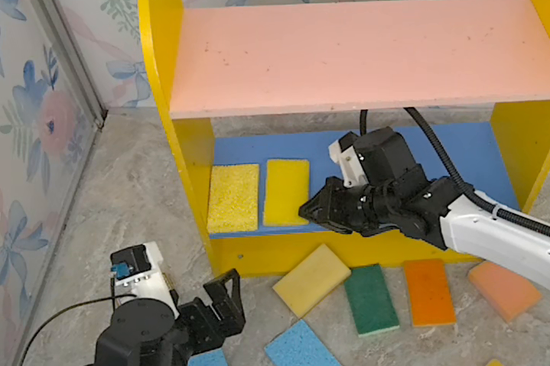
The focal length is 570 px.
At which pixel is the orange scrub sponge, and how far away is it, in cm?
(430, 286), 96.2 cm
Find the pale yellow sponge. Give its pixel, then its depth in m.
(320, 273), 0.961 m
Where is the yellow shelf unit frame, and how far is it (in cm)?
(532, 132), 75.2 cm
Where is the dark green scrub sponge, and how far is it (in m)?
(366, 291), 0.946 m
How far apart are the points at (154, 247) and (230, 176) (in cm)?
29.1
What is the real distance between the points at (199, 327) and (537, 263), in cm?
36.7
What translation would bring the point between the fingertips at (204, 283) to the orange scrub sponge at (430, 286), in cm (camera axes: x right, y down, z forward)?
32.6, 5.0, 22.9
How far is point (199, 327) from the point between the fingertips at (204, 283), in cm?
10.6
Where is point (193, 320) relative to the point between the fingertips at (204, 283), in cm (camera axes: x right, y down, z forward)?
1.3, 2.1, -10.4
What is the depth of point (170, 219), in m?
1.057
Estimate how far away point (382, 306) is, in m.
0.934
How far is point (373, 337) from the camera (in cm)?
91.3
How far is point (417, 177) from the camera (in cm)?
73.0
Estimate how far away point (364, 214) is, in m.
0.773
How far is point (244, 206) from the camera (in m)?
0.886
